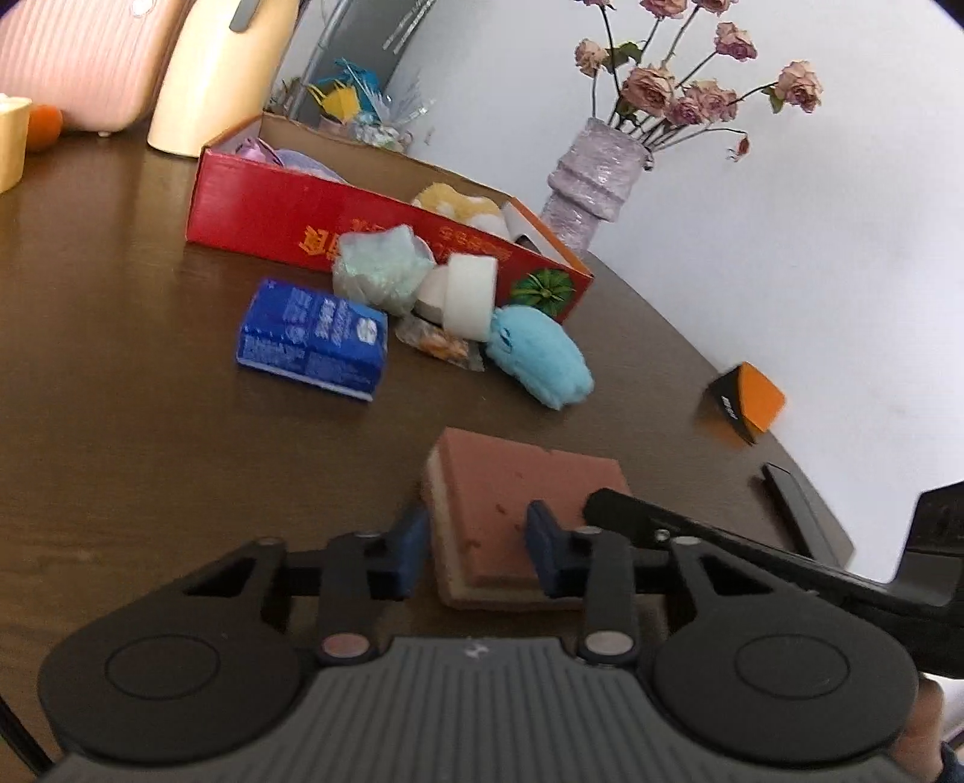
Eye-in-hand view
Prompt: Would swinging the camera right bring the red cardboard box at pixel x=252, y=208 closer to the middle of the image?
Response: No.

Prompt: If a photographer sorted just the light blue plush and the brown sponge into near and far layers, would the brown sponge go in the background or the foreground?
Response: The foreground.

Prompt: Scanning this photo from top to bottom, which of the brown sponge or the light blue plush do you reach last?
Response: The brown sponge.

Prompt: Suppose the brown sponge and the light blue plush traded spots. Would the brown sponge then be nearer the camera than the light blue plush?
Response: No.

